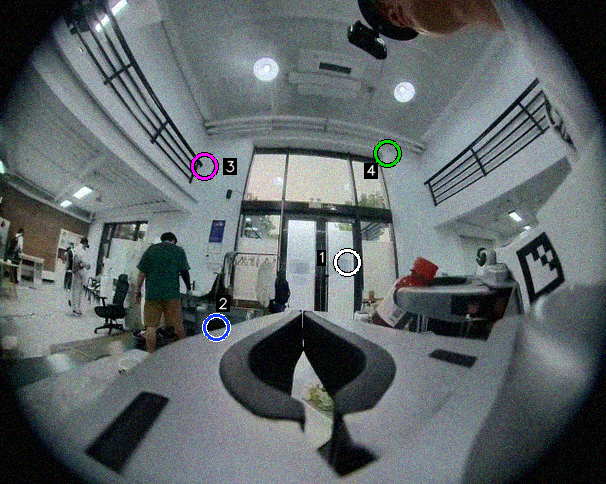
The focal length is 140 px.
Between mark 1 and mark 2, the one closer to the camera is mark 2.
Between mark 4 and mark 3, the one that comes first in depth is mark 3.
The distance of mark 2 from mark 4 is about 5.6 m.
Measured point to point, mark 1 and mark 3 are 4.1 m apart.
